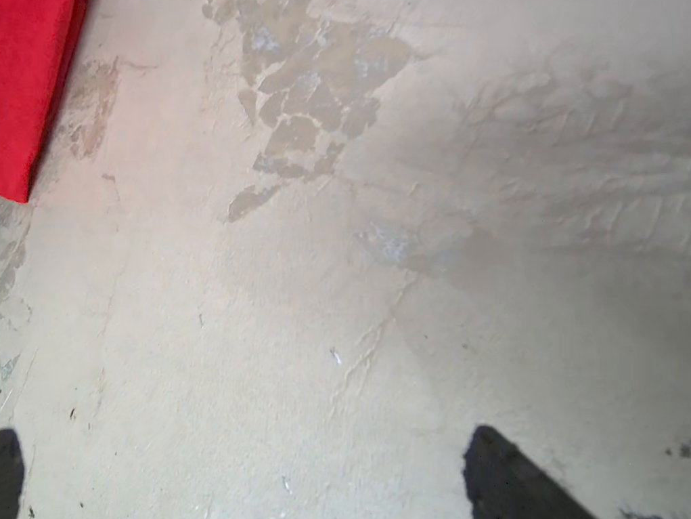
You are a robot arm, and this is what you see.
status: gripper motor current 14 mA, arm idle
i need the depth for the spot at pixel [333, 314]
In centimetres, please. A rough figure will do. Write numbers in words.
twenty centimetres

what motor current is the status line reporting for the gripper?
14 mA

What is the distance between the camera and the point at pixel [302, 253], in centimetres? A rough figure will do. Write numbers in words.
twenty-one centimetres

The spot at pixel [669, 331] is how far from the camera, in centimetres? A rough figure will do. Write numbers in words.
fifteen centimetres

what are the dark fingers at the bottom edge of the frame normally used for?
They are normally used to grip and hold objects so they can be picked up or moved.

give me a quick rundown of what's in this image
A worn, pale surface with peeling patches and wrinkles, a bright red item in the top left corner, and dark gripper tips at the bottom edge.

